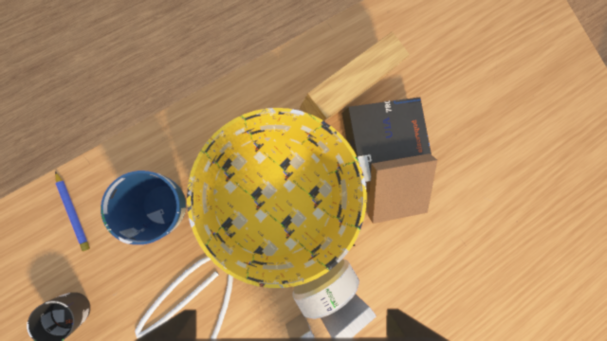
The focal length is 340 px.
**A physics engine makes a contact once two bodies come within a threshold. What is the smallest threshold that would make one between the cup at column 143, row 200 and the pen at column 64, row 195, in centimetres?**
7 cm

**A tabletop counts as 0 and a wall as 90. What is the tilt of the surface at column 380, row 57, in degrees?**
0°

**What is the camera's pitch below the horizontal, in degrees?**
80°

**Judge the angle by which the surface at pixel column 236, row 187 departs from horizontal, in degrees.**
0°

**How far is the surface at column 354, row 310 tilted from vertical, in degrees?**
0°

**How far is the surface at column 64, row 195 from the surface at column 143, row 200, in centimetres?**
9 cm

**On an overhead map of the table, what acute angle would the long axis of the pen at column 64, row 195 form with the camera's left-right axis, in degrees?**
68°

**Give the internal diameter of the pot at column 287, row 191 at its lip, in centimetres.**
19 cm

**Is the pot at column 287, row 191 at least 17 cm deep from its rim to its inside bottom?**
no

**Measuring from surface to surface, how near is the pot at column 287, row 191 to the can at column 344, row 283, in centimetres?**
2 cm

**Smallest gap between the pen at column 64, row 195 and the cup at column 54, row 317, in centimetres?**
5 cm

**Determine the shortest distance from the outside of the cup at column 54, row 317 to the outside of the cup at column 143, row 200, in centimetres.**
11 cm

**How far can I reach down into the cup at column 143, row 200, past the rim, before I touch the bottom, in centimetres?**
10 cm

